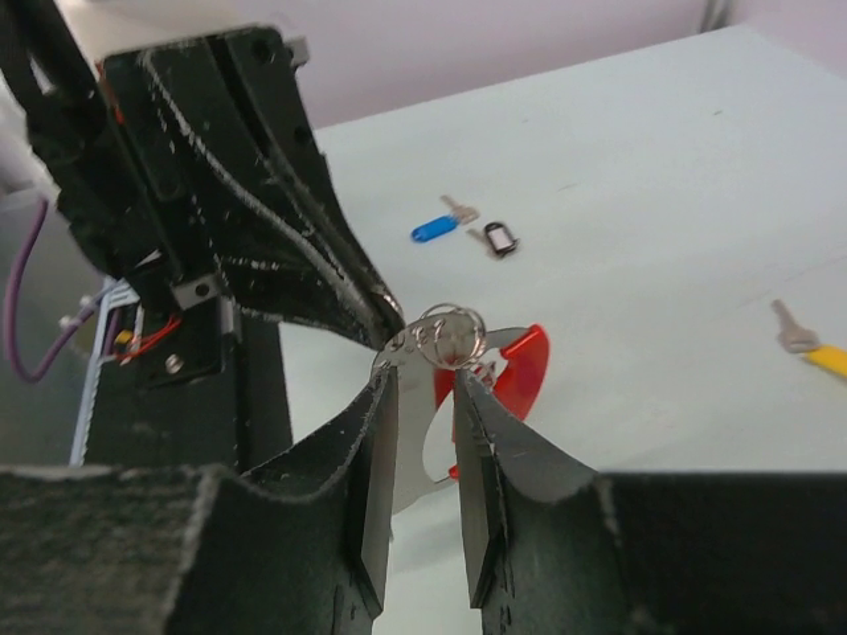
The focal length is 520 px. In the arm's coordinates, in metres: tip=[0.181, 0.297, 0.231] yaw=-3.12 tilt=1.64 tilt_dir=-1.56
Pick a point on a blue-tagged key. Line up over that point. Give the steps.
Blue-tagged key: pixel (463, 214)
Going straight down, the gripper lands at: (466, 594)
Error right in the picture ≈ 0.016 m
Error up in the picture ≈ 0.344 m
Picture right, in the arm's axes = (cos(yaw), sin(yaw)) = (cos(-3.12), sin(-3.12)) = (-1.000, -0.022)
Picture up, in the arm's axes = (-sin(yaw), cos(yaw)) = (0.022, -1.000)
Move = error right × picture right + error up × picture up = 0.016 × (-1.000, -0.022) + 0.344 × (0.022, -1.000) = (-0.008, -0.344) m
New position = tip + move = (0.181, 0.297) + (-0.008, -0.344) = (0.173, -0.047) m
Length of the move = √((-0.008)² + (-0.344)²) = 0.344 m
Already lined up (within 0.02 m)? 0.344 ≥ 0.02, so no
